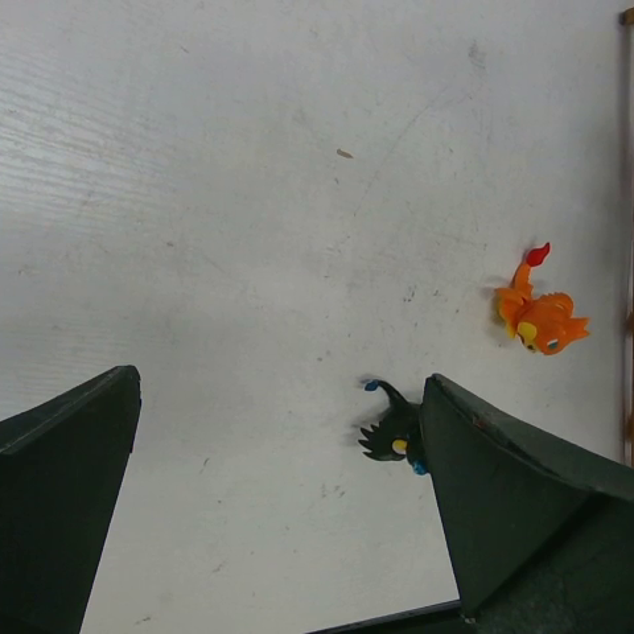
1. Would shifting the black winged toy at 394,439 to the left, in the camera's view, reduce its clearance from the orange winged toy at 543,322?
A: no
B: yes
A
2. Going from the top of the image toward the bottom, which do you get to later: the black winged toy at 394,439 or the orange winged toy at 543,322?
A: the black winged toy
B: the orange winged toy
A
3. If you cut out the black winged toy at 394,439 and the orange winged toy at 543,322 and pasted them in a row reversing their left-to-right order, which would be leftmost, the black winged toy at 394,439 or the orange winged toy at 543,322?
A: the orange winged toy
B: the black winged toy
A
